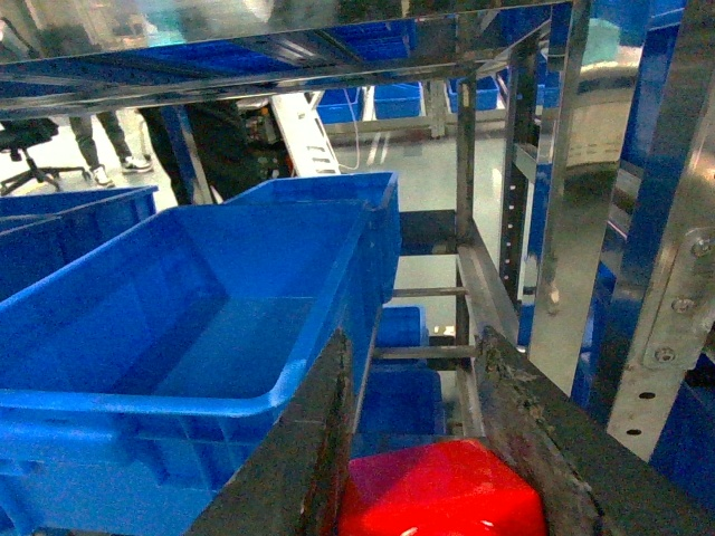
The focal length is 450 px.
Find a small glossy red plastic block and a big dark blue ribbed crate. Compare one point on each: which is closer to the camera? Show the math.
Small glossy red plastic block: pixel (450, 488), depth ≈ 7.4 cm
Big dark blue ribbed crate: pixel (154, 357), depth ≈ 62.3 cm
Depths: 7.4 < 62.3
Closer to the camera: small glossy red plastic block
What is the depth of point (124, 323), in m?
0.592
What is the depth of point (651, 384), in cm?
38.5
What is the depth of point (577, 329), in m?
0.323
